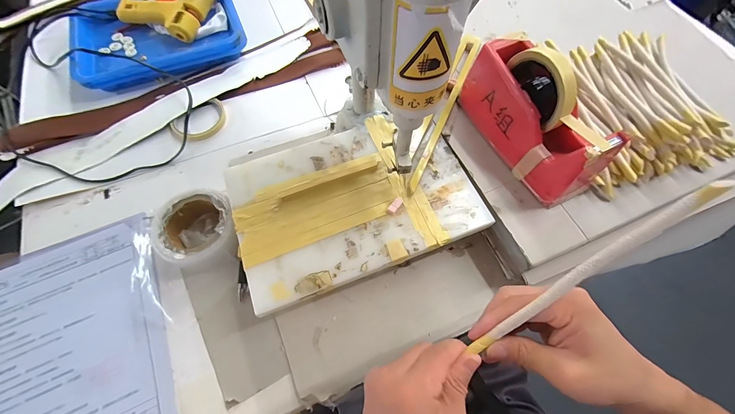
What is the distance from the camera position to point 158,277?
0.406 meters

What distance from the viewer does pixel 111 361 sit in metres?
0.367

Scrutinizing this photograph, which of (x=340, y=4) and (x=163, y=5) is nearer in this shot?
(x=340, y=4)

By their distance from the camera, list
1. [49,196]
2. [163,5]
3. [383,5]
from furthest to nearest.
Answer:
1. [163,5]
2. [49,196]
3. [383,5]

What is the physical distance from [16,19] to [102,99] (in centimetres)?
26.2

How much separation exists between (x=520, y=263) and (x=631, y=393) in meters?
0.168

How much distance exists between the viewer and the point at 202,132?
0.509 metres

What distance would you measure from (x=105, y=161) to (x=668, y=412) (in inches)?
28.12

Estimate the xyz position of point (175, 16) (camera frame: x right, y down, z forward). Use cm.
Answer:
(-33.7, -33.4, 54.7)

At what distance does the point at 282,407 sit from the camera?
352 mm

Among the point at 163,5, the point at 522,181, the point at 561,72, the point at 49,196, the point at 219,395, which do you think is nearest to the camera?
the point at 561,72

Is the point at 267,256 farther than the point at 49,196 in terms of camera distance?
No

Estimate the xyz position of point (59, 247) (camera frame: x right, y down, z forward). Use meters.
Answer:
(-0.422, 0.055, 0.427)

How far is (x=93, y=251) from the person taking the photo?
42.2cm

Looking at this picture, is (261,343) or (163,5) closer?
(261,343)

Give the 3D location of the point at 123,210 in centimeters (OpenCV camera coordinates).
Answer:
(-34.9, 0.4, 44.5)

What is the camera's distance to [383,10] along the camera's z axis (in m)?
0.202

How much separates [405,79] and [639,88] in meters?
0.358

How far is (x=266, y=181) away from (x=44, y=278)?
12.26 inches

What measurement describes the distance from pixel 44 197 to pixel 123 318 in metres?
0.232

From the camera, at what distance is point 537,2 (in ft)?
1.785

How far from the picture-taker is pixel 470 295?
0.407 meters

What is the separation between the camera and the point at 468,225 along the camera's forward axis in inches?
14.80
